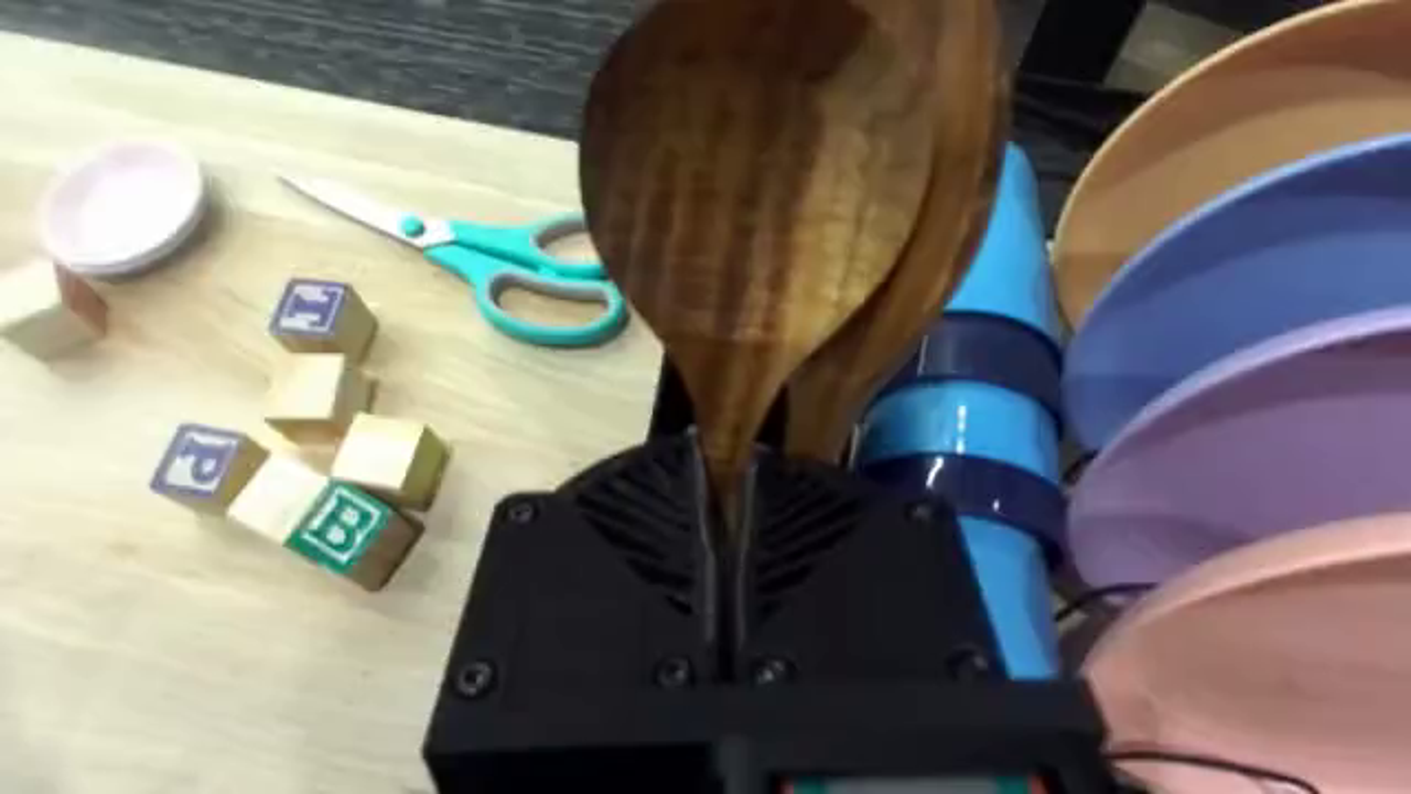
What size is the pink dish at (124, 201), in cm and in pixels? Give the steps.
Real size: about 8.3 cm
Edges: (40, 209), (201, 209)
Apparent size = 201 - 40 = 161 px
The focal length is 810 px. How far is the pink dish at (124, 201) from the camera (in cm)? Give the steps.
Depth = focal length * real size / apparent size = 810 * 8.3 / 161 = 41.8 cm
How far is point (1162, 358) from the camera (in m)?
0.273
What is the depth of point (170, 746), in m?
0.305
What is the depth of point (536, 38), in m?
1.793
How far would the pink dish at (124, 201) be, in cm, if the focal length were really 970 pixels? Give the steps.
Depth = focal length * real size / apparent size = 970 * 8.3 / 161 = 50.0 cm
